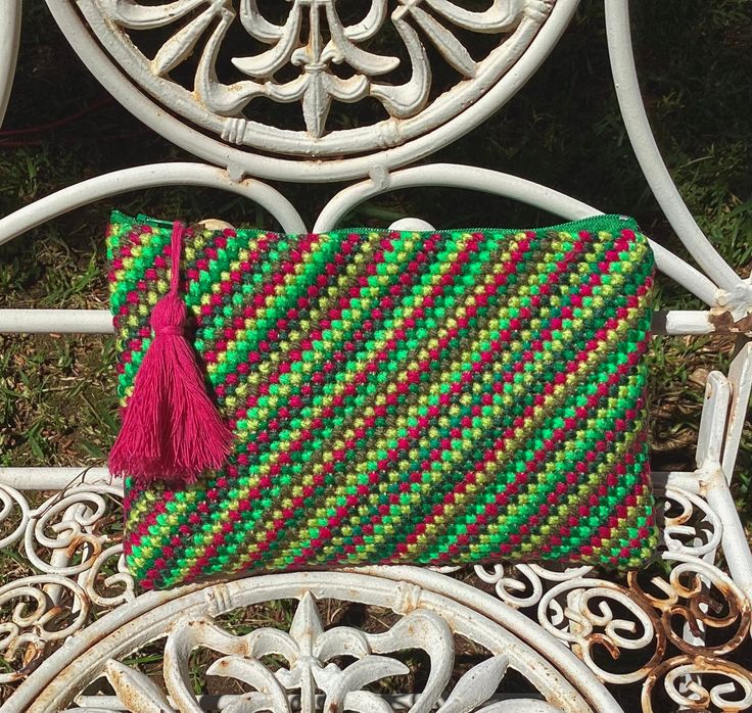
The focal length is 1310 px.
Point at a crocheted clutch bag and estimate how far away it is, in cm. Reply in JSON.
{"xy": [398, 396], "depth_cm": 59.3}
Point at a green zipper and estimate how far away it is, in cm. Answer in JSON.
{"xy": [445, 231], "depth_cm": 59.5}
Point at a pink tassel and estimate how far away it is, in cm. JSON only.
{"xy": [169, 403], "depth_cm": 57.7}
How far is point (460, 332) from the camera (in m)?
0.590
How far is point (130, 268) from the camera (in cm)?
57.9
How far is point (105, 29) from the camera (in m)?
0.587
